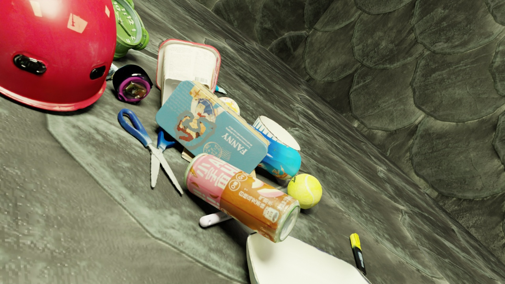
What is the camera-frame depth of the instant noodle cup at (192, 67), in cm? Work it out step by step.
Opposite edges: (164, 41), (163, 104)
True size across the view ≈ 11.6 cm
Size in pixels = √((164 - 163)² + (104 - 41)²) = 63 px
Focal length ≈ 360 px
Distance = focal length × true size / size in pixels = 360 × 11.6 / 63 = 66.3 cm
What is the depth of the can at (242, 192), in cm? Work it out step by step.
Opposite edges: (189, 163), (294, 226)
True size across the view ≈ 15.4 cm
Size in pixels = √((294 - 189)² + (226 - 163)²) = 122 px
Distance = focal length × true size / size in pixels = 360 × 15.4 / 122 = 45.4 cm
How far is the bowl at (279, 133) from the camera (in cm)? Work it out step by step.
Opposite edges: (256, 119), (300, 149)
True size across the view ≈ 11.8 cm
Size in pixels = √((300 - 256)² + (149 - 119)²) = 53 px
Distance = focal length × true size / size in pixels = 360 × 11.8 / 53 = 80.2 cm
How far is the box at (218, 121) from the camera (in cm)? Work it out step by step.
Opposite edges: (170, 95), (255, 167)
True size across the view ≈ 17.4 cm
Size in pixels = √((255 - 170)² + (167 - 95)²) = 111 px
Distance = focal length × true size / size in pixels = 360 × 17.4 / 111 = 56.4 cm
